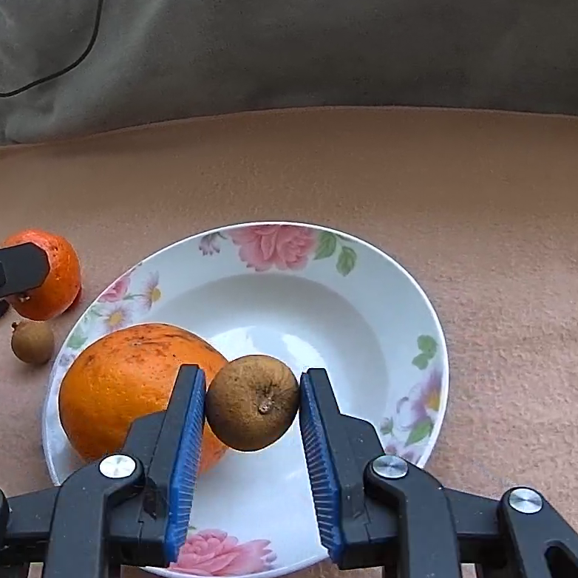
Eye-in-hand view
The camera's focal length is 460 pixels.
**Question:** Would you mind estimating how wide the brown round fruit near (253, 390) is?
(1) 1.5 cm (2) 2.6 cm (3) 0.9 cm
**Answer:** 2

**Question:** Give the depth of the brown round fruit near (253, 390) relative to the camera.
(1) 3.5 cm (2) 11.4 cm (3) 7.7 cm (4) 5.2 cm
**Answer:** 2

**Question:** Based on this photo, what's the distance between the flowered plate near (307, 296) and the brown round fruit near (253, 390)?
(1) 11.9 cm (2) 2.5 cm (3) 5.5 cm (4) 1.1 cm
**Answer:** 1

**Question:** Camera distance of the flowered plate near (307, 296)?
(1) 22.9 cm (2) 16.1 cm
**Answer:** 1

